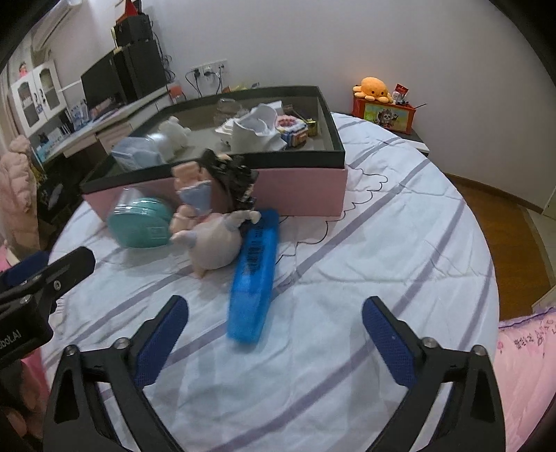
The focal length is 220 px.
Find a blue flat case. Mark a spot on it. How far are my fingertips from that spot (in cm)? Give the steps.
Where the fingertips would meet: at (275, 297), depth ≈ 12.9 cm
Blue flat case: at (254, 275), depth ≈ 13.5 cm
Ahead = object depth − fingertip depth = 13.5 − 12.9 = 0.6 cm
Right of the fingertips ≈ -1.4 cm
Down from the fingertips ≈ -1.3 cm
Distance = √(ahead² + right² + down²) = √(0.6² + (-1.4)² + (-1.3)²) = 2.0 cm
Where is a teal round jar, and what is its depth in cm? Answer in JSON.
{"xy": [141, 223], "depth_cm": 15.1}
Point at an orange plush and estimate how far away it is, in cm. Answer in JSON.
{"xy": [374, 89], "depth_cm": 78.5}
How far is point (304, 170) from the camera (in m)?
0.14
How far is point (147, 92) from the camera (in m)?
0.87
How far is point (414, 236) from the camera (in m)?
0.15
